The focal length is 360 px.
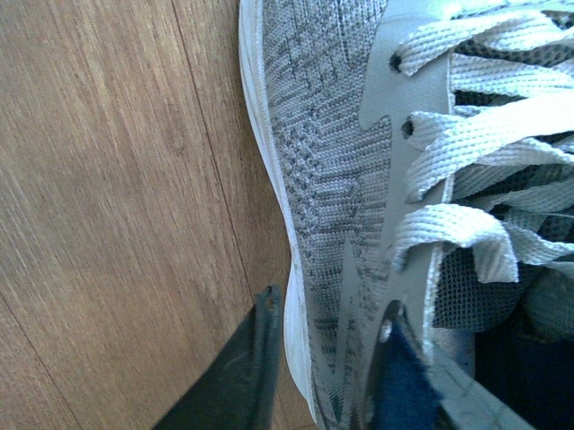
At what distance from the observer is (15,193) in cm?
13.5

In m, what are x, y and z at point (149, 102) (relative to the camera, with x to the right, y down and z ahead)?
(-0.050, -0.043, 0.131)

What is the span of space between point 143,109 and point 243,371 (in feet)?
0.342

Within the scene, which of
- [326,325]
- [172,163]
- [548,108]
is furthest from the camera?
[172,163]

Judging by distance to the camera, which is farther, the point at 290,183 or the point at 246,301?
the point at 246,301

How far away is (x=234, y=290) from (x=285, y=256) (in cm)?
2.8

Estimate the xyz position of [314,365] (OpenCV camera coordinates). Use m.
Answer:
(0.009, 0.046, 0.113)

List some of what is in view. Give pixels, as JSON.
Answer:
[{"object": "loose white laces", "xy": [484, 134]}]

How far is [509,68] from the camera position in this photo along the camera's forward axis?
0.074 m

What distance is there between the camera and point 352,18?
0.271ft

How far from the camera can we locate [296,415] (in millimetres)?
192

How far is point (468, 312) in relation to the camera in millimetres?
104

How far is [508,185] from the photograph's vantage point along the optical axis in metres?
0.087

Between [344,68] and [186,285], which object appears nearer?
[344,68]

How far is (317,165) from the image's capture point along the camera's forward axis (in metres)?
0.098

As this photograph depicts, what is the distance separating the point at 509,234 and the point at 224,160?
100 mm

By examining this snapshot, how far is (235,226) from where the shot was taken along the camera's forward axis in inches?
5.97

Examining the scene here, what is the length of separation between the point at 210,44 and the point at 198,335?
125 mm
